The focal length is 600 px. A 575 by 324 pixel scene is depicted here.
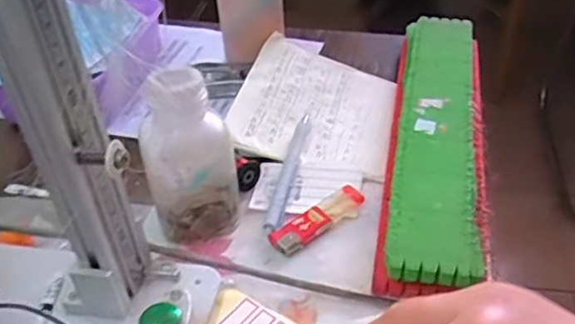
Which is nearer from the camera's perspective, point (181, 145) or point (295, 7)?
point (181, 145)

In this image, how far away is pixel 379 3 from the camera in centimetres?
195.2

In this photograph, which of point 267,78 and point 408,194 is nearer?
point 408,194

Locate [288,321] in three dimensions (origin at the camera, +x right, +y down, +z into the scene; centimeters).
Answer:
(0.1, 10.5, 39.5)

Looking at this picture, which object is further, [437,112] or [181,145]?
[437,112]

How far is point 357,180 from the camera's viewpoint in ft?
1.631

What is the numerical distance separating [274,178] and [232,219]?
0.061 m

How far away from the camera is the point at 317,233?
45.8 cm

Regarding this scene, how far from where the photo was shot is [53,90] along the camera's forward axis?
29.6 cm

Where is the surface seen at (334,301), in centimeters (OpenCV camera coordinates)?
(3.2, 9.6, 40.9)

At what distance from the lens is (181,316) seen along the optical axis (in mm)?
353

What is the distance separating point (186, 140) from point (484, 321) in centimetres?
23.7

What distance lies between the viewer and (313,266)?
0.435 metres

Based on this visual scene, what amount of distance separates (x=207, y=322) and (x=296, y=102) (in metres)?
0.246

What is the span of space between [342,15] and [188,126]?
1.729 m

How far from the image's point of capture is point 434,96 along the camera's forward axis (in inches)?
20.44

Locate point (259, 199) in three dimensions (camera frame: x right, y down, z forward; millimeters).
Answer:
(-22, 31, 491)

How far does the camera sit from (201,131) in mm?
423

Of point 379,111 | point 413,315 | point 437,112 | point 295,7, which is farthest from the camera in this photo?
point 295,7

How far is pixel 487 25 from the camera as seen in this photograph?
73.91 inches

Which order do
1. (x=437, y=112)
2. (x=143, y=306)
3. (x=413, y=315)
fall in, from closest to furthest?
(x=413, y=315) < (x=143, y=306) < (x=437, y=112)

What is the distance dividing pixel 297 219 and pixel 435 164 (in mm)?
114

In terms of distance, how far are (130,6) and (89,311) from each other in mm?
358
